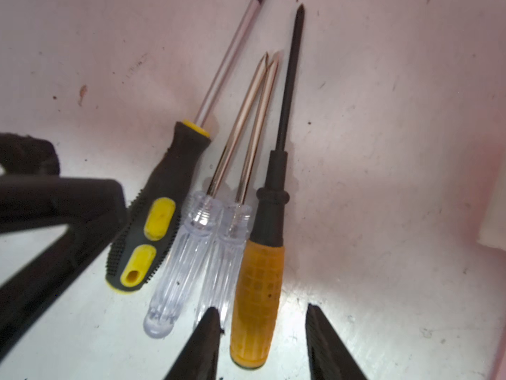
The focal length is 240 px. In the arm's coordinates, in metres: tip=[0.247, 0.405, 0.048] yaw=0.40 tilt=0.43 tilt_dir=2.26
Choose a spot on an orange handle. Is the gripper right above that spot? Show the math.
Orange handle: pixel (259, 295)
Spot straight below the gripper: (260, 302)
Error right in the image ~ -0.001 m
Error up in the image ~ 0.003 m
Image right, in the arm's axes = (cos(yaw), sin(yaw)) = (cos(0.40), sin(0.40)) = (0.921, 0.389)
Image up, in the arm's axes = (-sin(yaw), cos(yaw)) = (-0.389, 0.921)
Move = error right * image right + error up * image up = -0.001 * (0.921, 0.389) + 0.003 * (-0.389, 0.921) = (-0.002, 0.002) m
New position = tip + move = (0.247, 0.405) + (-0.002, 0.002) = (0.245, 0.407) m
Distance to move = sqrt((-0.002)**2 + 0.002**2) = 0.003 m
Lined up (within 0.02 m)? 0.003 < 0.02, so yes
